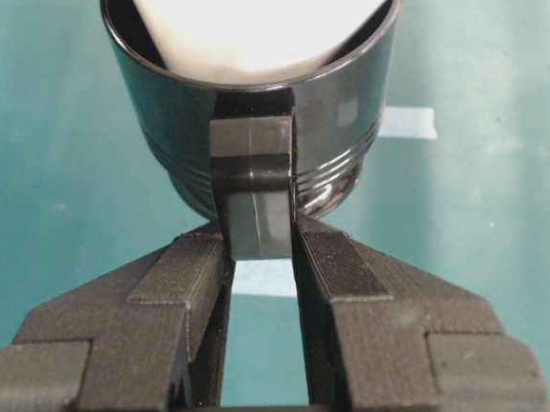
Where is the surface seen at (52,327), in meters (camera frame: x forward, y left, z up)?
(0.081, 0.030, -0.016)

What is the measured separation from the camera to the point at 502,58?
326 millimetres

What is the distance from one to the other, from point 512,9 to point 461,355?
12.32 inches

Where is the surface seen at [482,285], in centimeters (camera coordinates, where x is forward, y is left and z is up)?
(27.8, -9.5, -3.7)

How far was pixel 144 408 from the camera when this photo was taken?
0.224ft

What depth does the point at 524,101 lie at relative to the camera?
316mm

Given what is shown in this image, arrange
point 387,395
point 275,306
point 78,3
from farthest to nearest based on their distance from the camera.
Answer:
point 78,3
point 275,306
point 387,395

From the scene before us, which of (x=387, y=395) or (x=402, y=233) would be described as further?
(x=402, y=233)

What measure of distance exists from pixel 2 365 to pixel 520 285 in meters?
0.251

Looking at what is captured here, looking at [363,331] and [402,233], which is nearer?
[363,331]

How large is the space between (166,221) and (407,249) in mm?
116

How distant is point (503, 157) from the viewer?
302 mm

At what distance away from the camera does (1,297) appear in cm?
28.2

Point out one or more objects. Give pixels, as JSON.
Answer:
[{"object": "white cup", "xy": [256, 24]}, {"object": "glossy black cup holder", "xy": [170, 118]}]

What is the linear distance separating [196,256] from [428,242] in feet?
0.640

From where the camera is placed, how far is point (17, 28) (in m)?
0.340

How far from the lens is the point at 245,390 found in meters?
0.263

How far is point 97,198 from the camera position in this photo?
300mm
